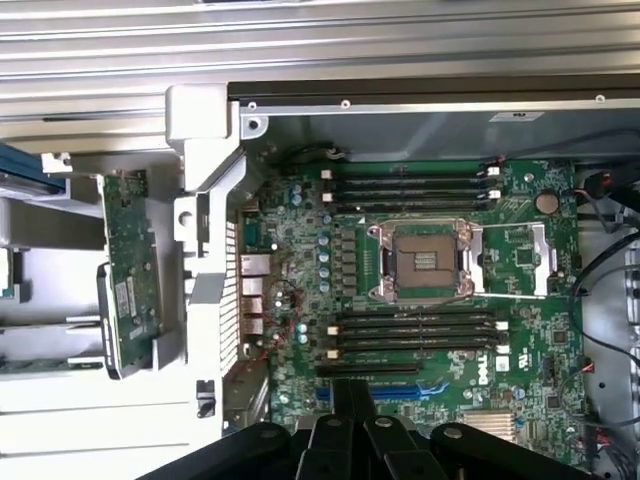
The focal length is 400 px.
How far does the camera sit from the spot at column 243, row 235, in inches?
13.7 inches
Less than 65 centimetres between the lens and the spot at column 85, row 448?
yes
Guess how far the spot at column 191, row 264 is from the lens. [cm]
38.3 centimetres
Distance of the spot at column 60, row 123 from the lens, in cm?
38.3 centimetres
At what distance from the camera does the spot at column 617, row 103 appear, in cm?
21.1 centimetres
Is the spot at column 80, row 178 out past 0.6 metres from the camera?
no
